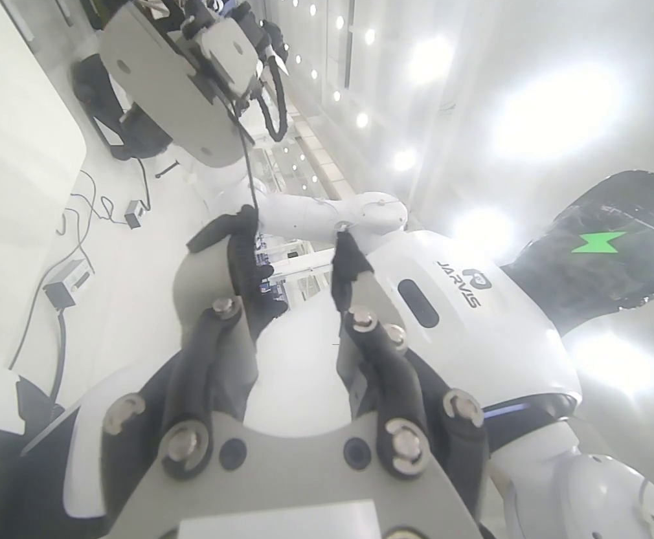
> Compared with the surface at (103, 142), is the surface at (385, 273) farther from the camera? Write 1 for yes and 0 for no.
0
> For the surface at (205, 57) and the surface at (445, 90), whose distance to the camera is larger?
surface at (445, 90)
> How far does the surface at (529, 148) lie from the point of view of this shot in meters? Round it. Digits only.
3.6
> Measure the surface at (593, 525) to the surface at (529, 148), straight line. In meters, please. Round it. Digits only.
4.3
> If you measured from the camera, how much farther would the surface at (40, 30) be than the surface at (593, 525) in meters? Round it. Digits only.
1.2
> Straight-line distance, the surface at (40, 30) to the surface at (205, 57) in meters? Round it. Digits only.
2.5
